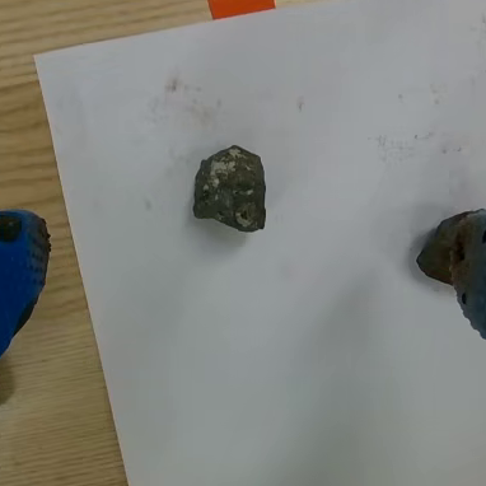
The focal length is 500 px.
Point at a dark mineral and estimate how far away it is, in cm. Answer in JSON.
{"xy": [228, 187], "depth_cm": 15.3}
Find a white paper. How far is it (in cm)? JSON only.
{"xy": [302, 386], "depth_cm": 17.6}
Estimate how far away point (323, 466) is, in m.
0.181
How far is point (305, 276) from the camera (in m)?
0.170
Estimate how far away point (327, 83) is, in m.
0.160
